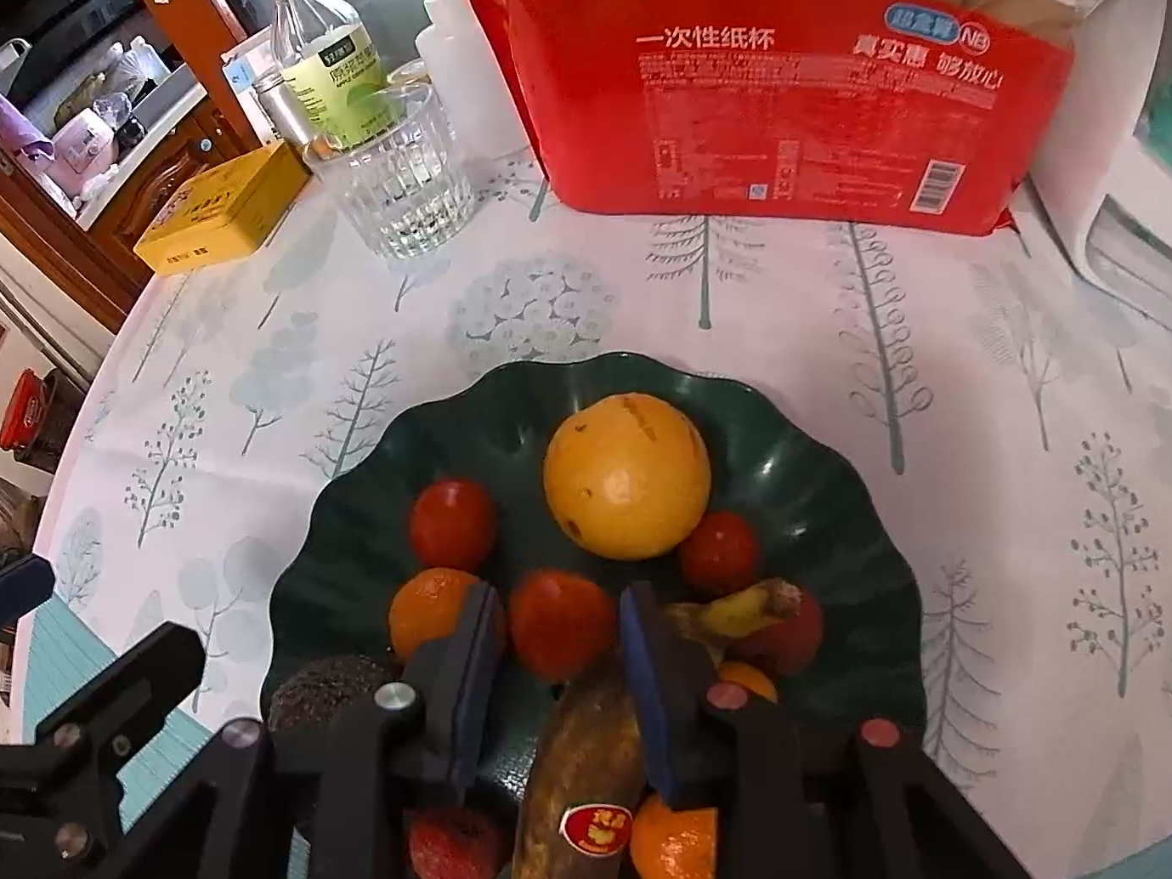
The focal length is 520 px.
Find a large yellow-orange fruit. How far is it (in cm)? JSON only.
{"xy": [624, 473], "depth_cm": 15.0}
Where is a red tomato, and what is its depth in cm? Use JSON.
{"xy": [454, 512], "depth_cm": 18.0}
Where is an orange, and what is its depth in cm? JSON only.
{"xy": [426, 607], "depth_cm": 15.6}
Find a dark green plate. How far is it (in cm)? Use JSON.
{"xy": [808, 504], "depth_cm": 16.4}
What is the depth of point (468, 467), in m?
0.205
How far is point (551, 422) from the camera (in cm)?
20.1
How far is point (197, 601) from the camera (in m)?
0.226
